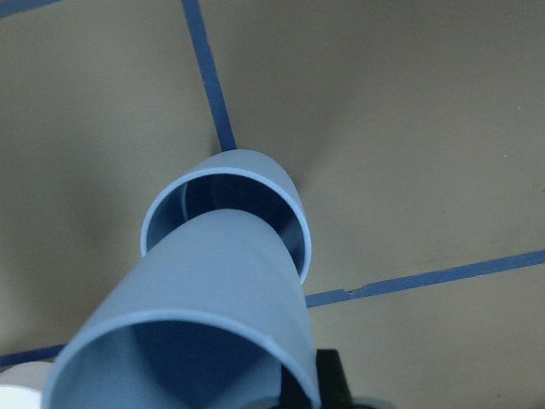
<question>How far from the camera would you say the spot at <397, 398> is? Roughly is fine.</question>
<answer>36 centimetres.</answer>
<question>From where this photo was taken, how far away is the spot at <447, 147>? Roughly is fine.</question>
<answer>30 centimetres.</answer>
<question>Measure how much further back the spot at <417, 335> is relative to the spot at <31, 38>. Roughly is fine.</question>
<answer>5 centimetres.</answer>
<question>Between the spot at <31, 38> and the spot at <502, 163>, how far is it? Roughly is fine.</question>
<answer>31 centimetres.</answer>
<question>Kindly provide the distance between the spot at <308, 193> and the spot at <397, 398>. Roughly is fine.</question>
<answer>18 centimetres.</answer>
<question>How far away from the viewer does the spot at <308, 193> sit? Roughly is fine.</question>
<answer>31 centimetres.</answer>
